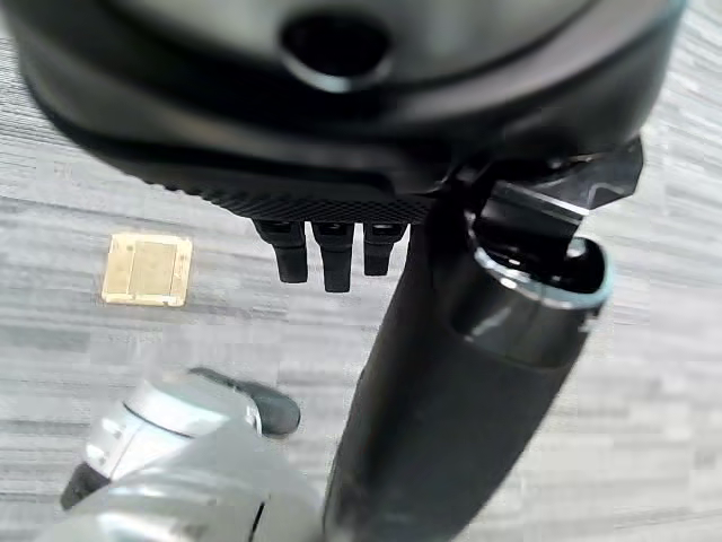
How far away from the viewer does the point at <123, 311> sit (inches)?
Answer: 20
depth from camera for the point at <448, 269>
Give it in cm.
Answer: 6
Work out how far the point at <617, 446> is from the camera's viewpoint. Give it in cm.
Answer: 73
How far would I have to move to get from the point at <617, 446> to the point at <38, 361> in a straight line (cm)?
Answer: 106
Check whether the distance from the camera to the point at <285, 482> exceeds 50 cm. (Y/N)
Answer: N
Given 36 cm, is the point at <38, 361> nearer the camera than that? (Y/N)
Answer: N
